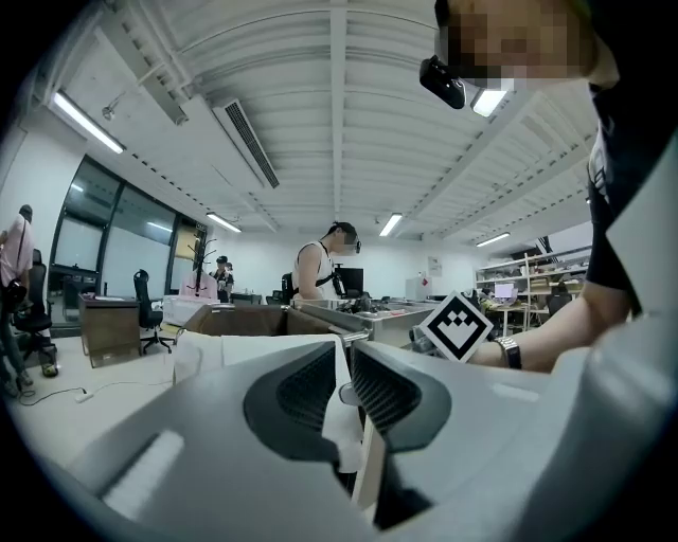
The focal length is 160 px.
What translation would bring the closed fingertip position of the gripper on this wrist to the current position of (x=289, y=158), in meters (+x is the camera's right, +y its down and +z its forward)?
(-0.784, -1.659, 1.990)

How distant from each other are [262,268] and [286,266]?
66.9cm

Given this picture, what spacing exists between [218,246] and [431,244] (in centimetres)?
628.6

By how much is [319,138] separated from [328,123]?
25.8cm

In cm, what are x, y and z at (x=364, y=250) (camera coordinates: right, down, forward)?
(65.7, -38.3, 435.3)

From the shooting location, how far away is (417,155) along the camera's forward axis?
1.931 metres

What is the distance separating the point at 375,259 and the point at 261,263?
10.131 ft

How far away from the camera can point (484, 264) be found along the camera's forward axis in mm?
4208

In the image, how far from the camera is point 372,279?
165.19 inches

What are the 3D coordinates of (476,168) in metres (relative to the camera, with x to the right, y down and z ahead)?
(2.171, -1.538, 1.886)

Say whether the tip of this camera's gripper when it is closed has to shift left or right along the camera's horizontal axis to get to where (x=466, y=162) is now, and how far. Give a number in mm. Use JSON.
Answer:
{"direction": "right", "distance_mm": 1810}

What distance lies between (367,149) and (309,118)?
87.4cm

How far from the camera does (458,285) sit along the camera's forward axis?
13.435 feet

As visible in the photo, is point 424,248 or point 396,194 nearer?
point 396,194

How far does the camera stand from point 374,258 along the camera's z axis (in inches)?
169.68

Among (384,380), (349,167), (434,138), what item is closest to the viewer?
(384,380)

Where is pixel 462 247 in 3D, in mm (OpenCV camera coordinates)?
(3838, -539, 4347)

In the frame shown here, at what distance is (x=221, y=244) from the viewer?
13.186 feet

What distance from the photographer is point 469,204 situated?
2.796 m

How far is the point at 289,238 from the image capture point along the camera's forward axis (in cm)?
419.3

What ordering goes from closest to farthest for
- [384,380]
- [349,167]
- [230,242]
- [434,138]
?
[384,380]
[434,138]
[349,167]
[230,242]

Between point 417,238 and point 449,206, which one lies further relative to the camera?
point 417,238

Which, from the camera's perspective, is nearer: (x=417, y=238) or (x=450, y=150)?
(x=450, y=150)

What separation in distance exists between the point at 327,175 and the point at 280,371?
2.869 m

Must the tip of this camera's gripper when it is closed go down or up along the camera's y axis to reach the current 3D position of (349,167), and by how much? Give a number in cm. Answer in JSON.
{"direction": "up", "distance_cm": 157.6}

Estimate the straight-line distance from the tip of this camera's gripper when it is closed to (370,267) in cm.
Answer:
422.4

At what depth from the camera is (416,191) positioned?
270.4 cm
